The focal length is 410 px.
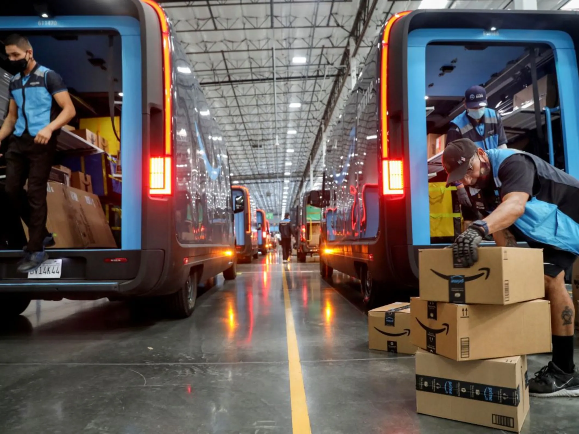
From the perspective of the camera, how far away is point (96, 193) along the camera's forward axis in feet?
18.1

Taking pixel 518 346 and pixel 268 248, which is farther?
pixel 268 248

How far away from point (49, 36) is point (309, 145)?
29188 millimetres

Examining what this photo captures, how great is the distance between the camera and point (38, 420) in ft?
6.87

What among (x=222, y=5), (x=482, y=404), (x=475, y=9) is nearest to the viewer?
(x=482, y=404)

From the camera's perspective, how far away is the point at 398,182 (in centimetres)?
366

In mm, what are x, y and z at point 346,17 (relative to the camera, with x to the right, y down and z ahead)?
(2178, -7581, 15506)

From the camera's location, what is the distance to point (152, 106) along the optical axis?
12.0 feet

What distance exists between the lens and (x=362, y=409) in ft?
7.11

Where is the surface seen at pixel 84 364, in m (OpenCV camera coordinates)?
(-1.52, 1.09, 3.06)

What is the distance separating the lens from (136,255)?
358cm

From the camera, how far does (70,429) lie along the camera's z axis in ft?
6.54

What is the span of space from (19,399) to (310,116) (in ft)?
82.9

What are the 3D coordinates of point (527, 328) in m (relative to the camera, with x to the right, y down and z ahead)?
(1.23, 0.58, 2.09)

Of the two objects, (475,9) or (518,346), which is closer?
(518,346)

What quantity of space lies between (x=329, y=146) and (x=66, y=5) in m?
5.57

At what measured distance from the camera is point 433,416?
6.84 feet

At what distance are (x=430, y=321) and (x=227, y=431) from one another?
1.17 metres

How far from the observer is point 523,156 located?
8.07ft

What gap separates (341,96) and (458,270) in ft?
65.0

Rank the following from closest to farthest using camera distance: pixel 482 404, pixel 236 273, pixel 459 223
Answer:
pixel 482 404, pixel 459 223, pixel 236 273

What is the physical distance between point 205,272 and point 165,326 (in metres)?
1.03

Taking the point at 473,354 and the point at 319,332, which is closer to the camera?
the point at 473,354
